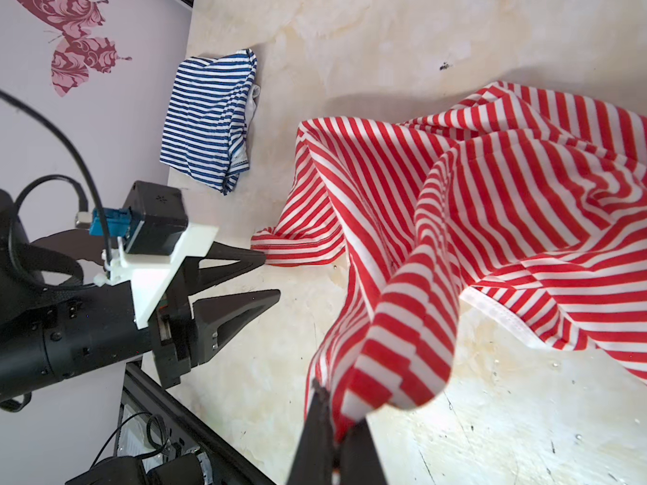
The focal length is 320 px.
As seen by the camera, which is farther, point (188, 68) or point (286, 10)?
point (188, 68)

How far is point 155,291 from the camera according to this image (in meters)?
0.21

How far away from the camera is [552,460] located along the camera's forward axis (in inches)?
8.18

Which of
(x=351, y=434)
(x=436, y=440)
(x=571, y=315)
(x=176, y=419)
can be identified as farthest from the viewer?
(x=176, y=419)

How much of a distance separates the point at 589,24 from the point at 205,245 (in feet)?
0.98

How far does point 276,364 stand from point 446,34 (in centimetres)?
36.7

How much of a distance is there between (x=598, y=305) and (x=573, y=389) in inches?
2.42

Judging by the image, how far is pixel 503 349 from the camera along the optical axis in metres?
0.23

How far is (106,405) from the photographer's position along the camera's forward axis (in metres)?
0.65

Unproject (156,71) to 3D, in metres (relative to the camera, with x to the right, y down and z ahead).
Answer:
(-0.339, -0.329, 0.650)

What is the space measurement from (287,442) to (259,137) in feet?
1.16

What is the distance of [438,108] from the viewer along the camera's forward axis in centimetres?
27.4

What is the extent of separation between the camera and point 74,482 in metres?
0.36

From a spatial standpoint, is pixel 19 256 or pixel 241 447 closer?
pixel 19 256

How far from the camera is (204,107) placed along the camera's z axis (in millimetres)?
502

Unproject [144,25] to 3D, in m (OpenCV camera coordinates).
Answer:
(-0.355, -0.405, 0.626)

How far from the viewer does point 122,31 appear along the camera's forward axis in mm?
603

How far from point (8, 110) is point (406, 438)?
698 mm

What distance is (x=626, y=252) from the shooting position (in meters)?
0.17

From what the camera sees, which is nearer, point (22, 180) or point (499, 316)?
point (499, 316)

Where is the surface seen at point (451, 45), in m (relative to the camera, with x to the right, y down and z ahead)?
(0.114, -0.164, 0.269)

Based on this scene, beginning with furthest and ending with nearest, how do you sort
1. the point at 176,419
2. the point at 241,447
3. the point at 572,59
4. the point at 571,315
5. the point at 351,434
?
1. the point at 176,419
2. the point at 241,447
3. the point at 572,59
4. the point at 571,315
5. the point at 351,434

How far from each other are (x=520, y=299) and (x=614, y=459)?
9.4 centimetres
